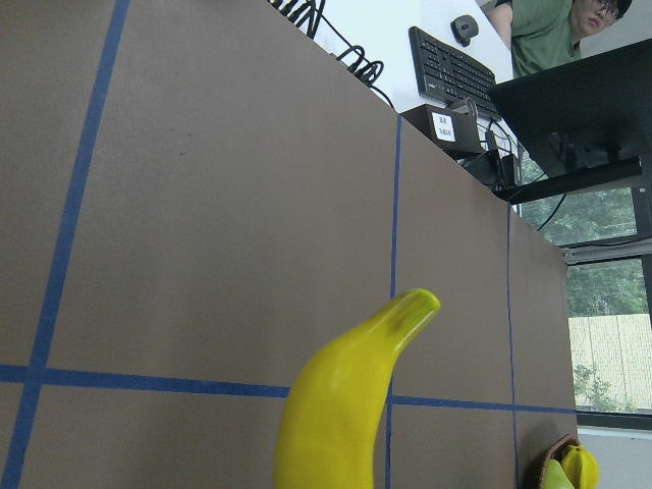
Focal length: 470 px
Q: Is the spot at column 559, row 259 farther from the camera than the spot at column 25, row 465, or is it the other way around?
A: The spot at column 559, row 259.
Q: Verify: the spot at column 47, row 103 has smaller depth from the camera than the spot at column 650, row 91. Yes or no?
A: Yes.
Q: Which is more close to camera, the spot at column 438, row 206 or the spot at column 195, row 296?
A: The spot at column 195, row 296.
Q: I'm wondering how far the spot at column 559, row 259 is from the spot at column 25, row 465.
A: Around 1218 mm.
